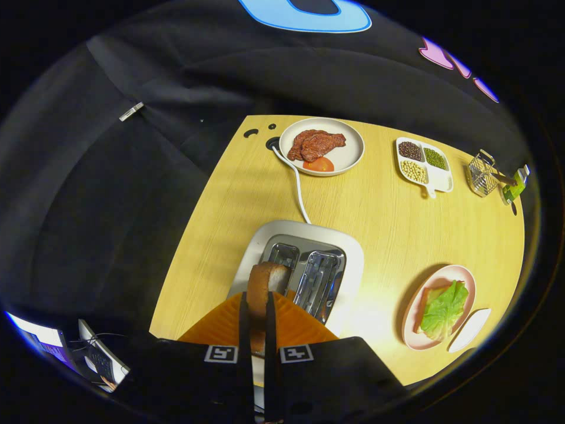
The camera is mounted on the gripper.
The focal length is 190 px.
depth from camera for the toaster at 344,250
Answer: Roughly 17.8 cm
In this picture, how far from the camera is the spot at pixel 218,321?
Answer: Roughly 9.0 cm
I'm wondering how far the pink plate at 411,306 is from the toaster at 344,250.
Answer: Roughly 23.6 cm
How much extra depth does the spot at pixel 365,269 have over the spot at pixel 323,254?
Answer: Roughly 13.6 cm
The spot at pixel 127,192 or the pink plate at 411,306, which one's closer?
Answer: The pink plate at 411,306
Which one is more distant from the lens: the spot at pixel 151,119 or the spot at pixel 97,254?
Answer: The spot at pixel 151,119
